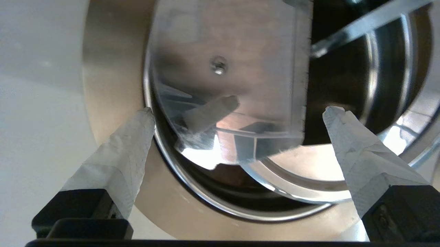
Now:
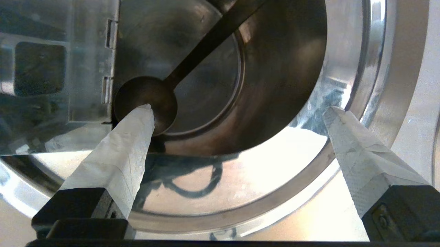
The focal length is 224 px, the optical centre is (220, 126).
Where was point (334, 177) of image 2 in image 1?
hidden
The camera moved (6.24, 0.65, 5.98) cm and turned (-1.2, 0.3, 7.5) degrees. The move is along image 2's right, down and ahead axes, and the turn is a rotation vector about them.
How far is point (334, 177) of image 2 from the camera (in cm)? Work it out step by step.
In image 1: hidden, so can't triangulate
Depth ≈ 16.7 cm
